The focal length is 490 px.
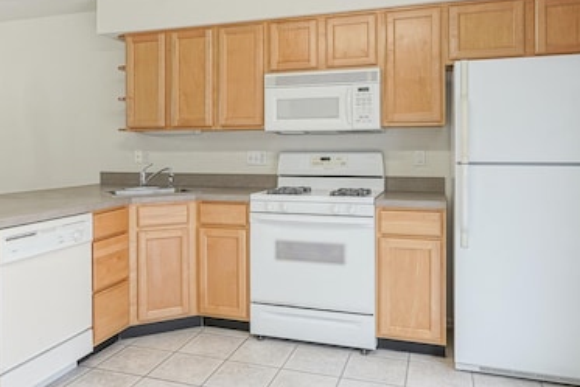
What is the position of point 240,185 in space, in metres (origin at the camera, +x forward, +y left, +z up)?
(3.89, 0.40, 0.07)

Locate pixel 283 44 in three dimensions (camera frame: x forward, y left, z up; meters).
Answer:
(3.39, 0.05, 1.06)

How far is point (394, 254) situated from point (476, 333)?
1.96 ft

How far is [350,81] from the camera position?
3246mm

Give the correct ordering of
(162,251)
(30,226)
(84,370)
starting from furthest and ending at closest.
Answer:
1. (162,251)
2. (84,370)
3. (30,226)

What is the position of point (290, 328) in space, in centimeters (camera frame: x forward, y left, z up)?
(325, 1, -85)

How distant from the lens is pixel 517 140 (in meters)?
2.68

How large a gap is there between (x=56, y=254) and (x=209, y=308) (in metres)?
1.21

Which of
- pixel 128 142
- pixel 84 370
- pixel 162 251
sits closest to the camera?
pixel 84 370

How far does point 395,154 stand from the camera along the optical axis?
3.56 metres

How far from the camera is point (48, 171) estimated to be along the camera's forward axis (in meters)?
4.41

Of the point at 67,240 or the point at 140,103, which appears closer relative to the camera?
the point at 67,240

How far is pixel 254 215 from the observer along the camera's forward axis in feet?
10.7

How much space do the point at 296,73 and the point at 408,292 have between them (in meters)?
1.59

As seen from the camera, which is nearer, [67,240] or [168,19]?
[67,240]

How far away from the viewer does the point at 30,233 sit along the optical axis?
2383 mm

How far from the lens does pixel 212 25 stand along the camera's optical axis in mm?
3498

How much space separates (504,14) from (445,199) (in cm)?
118

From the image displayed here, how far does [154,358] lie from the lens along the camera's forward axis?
9.92 ft

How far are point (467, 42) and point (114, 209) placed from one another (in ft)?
8.01

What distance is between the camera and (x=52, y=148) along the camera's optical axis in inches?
172

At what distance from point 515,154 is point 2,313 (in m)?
2.67

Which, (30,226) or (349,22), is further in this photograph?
(349,22)
